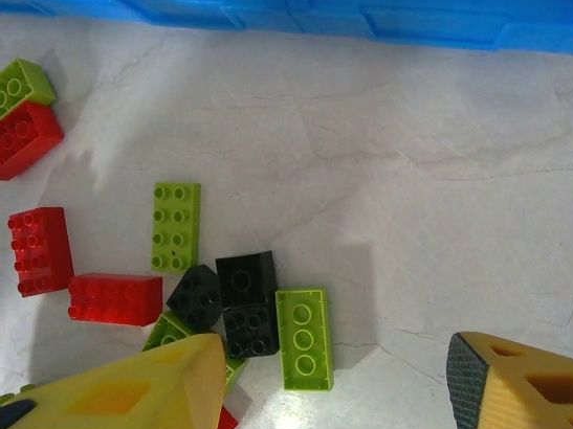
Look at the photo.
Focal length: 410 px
- If the arm on the image's left takes whichever of the two is further left, which does it take, the red studded plastic brick at <40, 244> or the long lime green brick at <301, 309>?
- the red studded plastic brick
- If the aim is to nudge the long lime green brick at <301, 309> so it ends up nearer the red lego at <31, 131>, should the gripper contact the long lime green brick at <301, 309> on its left or right side from the camera's perspective?
- right
- Discarding the one that sits lower in the picture, which of the long lime green brick at <301, 309> or the red studded plastic brick at <40, 244> is kept?
- the red studded plastic brick
- Does the red studded plastic brick at <40, 244> appear somewhere other than right of the photo's centre?
- yes
- A curtain is lowered over the photo from its top edge. Which of the long lime green brick at <301, 309> or the red studded plastic brick at <40, 244> gets covered first?
- the red studded plastic brick
